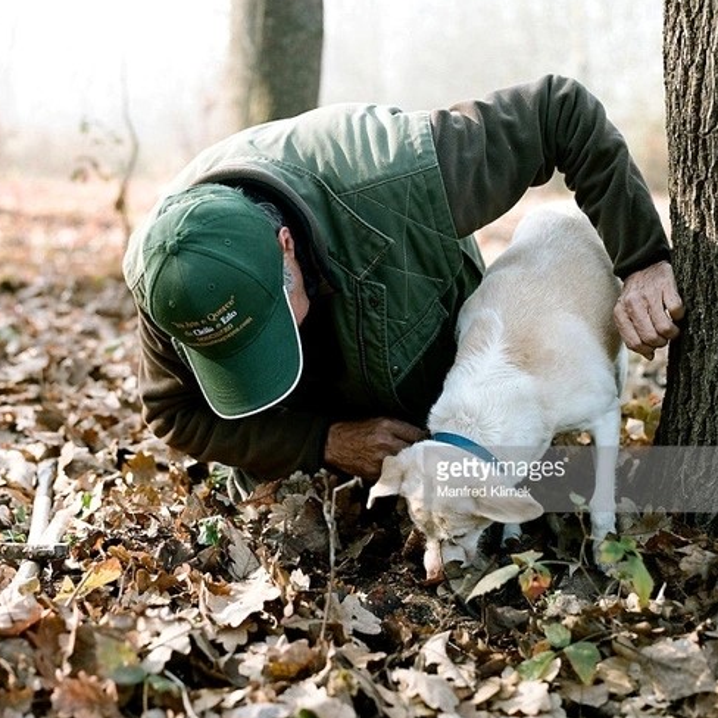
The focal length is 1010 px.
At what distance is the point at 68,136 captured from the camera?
23702 millimetres

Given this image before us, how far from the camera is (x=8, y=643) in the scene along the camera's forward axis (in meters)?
2.99

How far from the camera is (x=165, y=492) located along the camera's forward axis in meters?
4.43

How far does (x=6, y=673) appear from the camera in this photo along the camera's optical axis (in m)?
2.89

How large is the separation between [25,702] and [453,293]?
2.35 meters

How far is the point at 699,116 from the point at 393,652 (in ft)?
6.94

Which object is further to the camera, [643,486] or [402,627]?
[643,486]

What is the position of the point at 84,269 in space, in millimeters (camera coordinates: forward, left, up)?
(9663, 2648, 859)

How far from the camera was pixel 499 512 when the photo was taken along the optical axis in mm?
3535

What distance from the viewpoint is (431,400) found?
14.0 feet

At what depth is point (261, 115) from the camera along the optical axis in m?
7.58

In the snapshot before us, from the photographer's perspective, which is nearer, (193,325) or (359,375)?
(193,325)

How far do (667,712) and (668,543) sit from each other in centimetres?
86

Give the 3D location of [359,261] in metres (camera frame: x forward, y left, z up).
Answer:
(3.85, 0.00, 0.37)

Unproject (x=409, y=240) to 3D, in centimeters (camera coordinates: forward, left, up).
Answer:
(391, -20, 46)

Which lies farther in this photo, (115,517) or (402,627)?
(115,517)

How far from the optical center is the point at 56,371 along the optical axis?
6.22 metres

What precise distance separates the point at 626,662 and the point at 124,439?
115 inches

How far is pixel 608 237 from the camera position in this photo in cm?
397

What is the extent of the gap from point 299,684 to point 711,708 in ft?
3.73

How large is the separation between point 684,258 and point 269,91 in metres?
4.54
